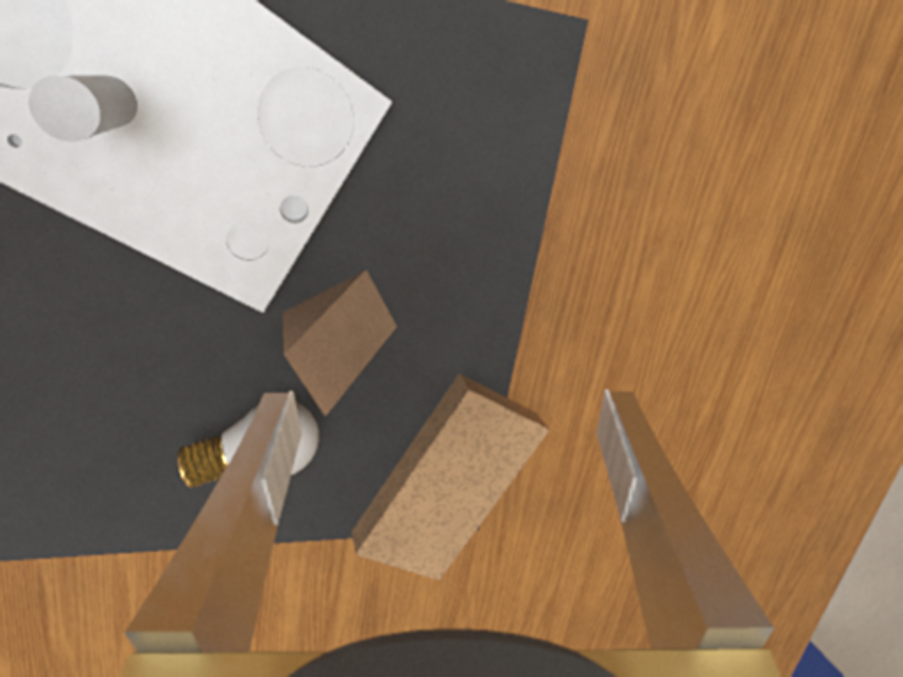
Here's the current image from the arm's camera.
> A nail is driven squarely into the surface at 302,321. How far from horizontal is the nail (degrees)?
1°
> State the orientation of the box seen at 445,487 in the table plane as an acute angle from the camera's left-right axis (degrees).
56°
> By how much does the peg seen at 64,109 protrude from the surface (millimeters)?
68 mm
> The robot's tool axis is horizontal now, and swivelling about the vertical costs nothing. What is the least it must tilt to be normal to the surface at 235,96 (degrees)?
90°
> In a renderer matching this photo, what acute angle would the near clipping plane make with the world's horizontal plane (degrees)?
28°
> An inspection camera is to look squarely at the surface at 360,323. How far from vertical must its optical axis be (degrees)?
47°
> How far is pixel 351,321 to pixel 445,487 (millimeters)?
138 mm
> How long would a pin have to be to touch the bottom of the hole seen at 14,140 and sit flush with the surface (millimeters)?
7 mm
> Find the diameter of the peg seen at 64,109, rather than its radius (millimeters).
22 mm
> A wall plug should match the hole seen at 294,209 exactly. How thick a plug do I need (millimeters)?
15 mm
